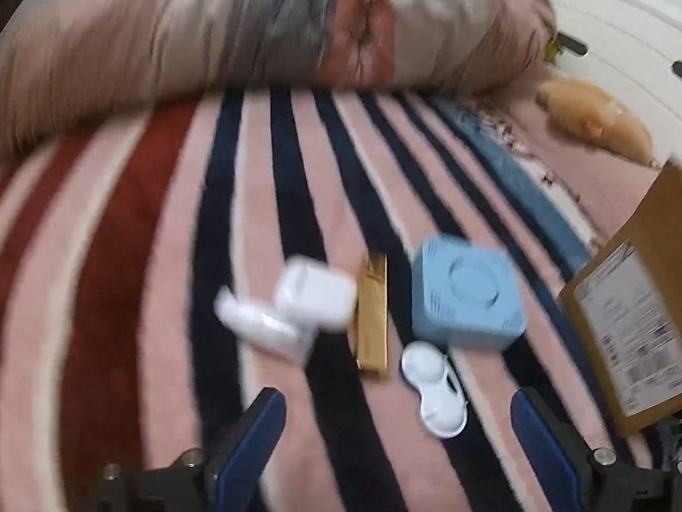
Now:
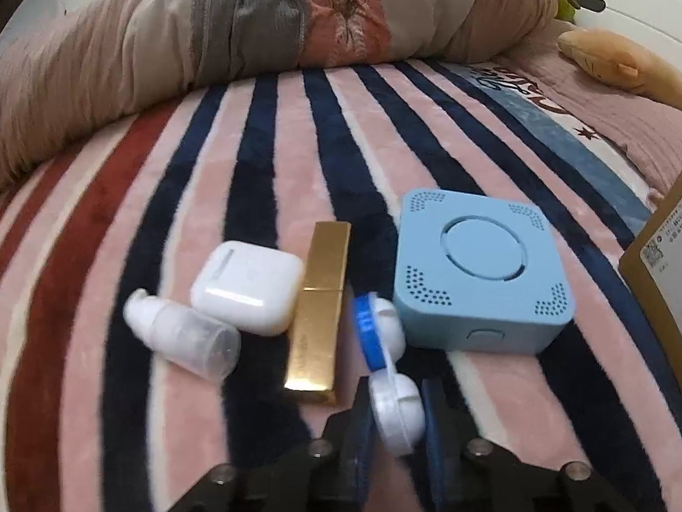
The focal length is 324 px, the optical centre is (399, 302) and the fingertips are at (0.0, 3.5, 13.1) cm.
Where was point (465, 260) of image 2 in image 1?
[463, 289]
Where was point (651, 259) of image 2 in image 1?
[583, 294]
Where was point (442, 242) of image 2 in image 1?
[450, 276]
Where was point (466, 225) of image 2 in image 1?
[464, 265]
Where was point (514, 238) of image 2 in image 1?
[492, 276]
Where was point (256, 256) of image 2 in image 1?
[325, 275]
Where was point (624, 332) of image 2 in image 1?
[559, 341]
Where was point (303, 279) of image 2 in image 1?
[358, 294]
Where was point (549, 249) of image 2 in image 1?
[513, 285]
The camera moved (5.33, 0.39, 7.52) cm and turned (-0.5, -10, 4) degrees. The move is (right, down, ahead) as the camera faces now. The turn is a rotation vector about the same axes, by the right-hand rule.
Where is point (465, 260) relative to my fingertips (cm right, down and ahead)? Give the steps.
In image 1: (463, 289)
Lens distortion: small
Corrected for the turn = (463, 289) rotated by (0.5, 10, -4) degrees = (523, 279)
Disparity in x = 523 - 465 = 58 px
Pixels from centre = 523 - 399 = 124 px
Depth = (focal length * move right - pixels from centre * move ahead) / disparity = (324 * 5.33 - 124 * 7.52) / 58 = (1726.92 - 932.48) / 58 = 794.44 / 58 = 13.7 cm
Right of the camera = (x - centre x) * depth / focal length = (465 - 399) * 13.7 / 324 = 2.8 cm
Down from the camera = (y - centre y) * depth / focal length = (260 - 302) * 13.7 / 324 = -1.8 cm
From the fingertips = (right, down, depth) - fingertips = (2.8, -1.8, 13.7) - (0.0, 3.5, 13.1) = (2.8, -5.3, 0.6) cm
Between the fingers? no
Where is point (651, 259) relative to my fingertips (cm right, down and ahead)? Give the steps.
In image 1: (583, 294)
Lens distortion: too large to triangulate
Depth: about 15.5 cm
Right of the camera: about 15.7 cm
Down from the camera: about -2.7 cm
From the fingertips = (right, down, depth) - fingertips = (15.7, -2.7, 15.5) - (0.0, 3.5, 13.1) = (15.7, -6.2, 2.4) cm
Between the fingers? no
